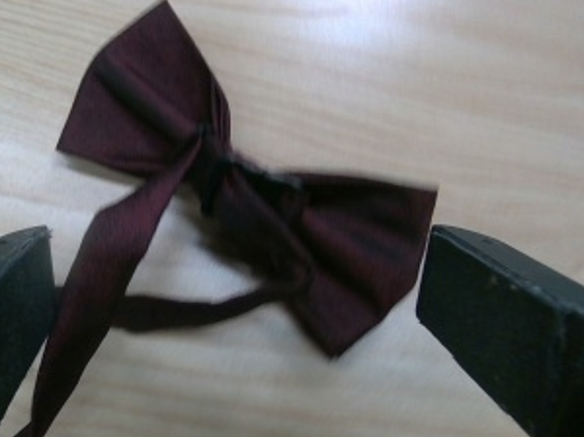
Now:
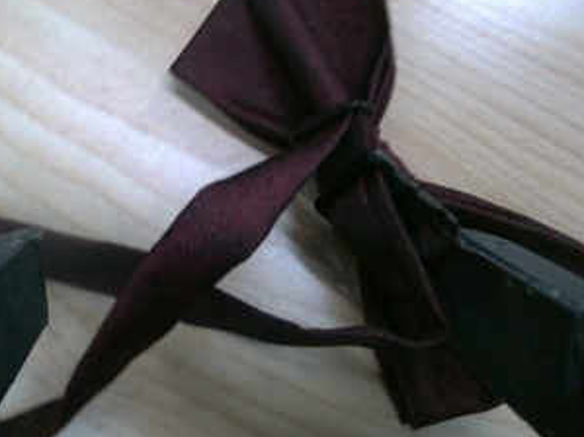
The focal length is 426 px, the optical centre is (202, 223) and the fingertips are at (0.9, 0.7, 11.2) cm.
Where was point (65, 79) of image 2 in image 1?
out of view
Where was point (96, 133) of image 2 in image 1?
out of view
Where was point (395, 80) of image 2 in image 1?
[233, 108]
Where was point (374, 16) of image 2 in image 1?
[196, 66]
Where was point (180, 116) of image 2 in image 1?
[66, 181]
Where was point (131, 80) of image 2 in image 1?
[18, 164]
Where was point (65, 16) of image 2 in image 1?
out of view
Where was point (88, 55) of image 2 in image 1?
out of view
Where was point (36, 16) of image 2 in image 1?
out of view
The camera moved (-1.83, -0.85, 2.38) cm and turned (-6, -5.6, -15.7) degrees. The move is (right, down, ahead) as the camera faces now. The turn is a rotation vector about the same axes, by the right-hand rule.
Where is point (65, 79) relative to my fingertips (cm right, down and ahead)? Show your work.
In image 1: out of view, so can't triangulate
Depth by eye ≈ 12.1 cm
Right of the camera = (x - centre x) · depth / focal length = (65 - 202) · 12.1 / 426 = -3.9 cm
Down from the camera = (y - centre y) · depth / focal length = (79 - 223) · 12.1 / 426 = -4.1 cm
From the fingertips = (right, down, depth) - fingertips = (-3.9, -4.1, 12.1) - (0.9, 0.7, 11.2) = (-4.8, -4.8, 0.9) cm
Between the fingers? no
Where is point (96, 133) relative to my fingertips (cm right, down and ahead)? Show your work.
In image 1: out of view, so can't triangulate
Depth by eye ≈ 11.8 cm
Right of the camera = (x - centre x) · depth / focal length = (96 - 202) · 11.8 / 426 = -2.9 cm
Down from the camera = (y - centre y) · depth / focal length = (133 - 223) · 11.8 / 426 = -2.5 cm
From the fingertips = (right, down, depth) - fingertips = (-2.9, -2.5, 11.8) - (0.9, 0.7, 11.2) = (-3.8, -3.2, 0.6) cm
Between the fingers? no
